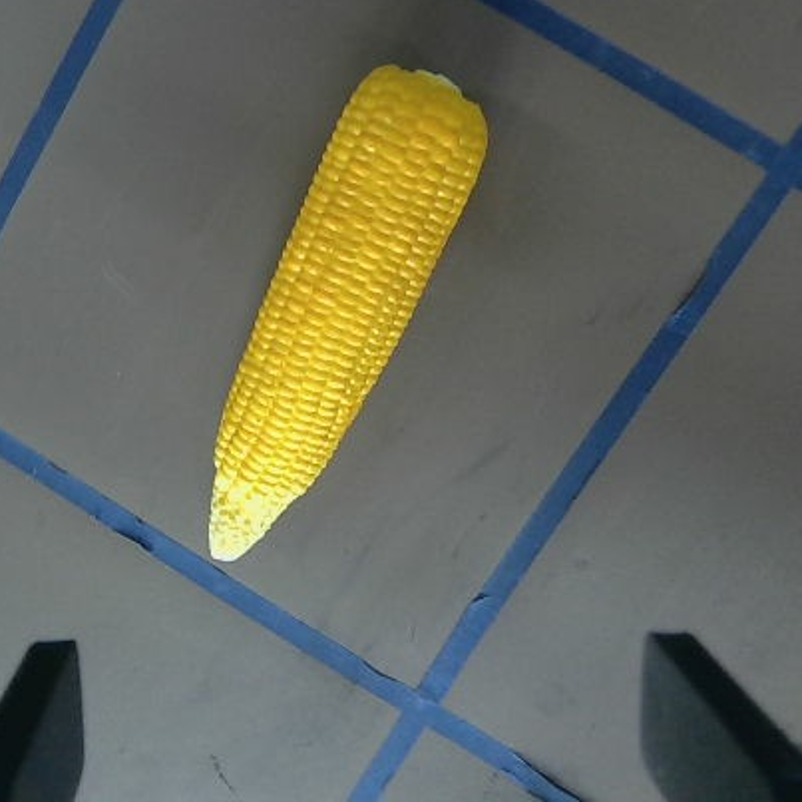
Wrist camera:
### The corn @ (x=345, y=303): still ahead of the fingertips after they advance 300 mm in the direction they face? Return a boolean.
False

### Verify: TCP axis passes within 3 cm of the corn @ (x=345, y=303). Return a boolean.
False

